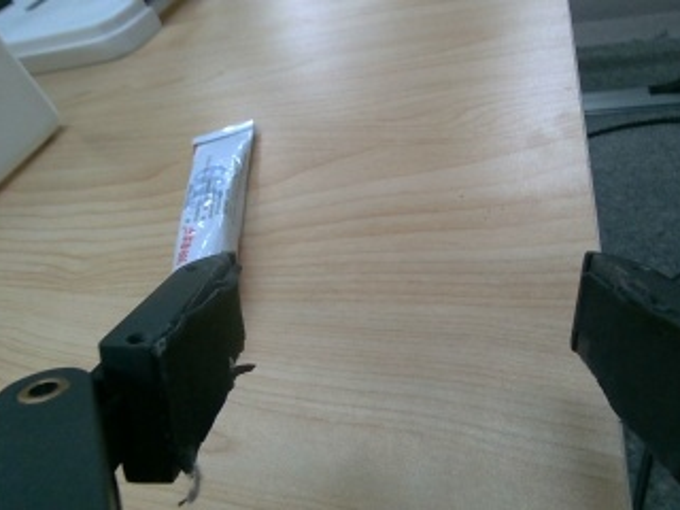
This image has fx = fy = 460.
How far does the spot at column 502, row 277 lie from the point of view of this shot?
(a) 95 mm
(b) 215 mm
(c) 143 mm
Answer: c
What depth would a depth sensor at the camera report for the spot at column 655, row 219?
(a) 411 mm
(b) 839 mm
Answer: b
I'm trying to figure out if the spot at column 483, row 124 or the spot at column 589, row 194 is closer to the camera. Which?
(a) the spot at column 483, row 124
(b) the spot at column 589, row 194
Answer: b
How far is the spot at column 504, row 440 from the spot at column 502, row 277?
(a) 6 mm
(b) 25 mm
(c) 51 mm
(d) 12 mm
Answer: c
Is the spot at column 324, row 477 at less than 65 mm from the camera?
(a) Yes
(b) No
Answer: b
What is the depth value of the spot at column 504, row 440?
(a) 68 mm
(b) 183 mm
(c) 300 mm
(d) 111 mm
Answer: d
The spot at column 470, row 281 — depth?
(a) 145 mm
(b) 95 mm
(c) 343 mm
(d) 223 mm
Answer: a
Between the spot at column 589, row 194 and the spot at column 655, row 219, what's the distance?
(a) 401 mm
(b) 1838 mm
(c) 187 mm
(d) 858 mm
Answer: d
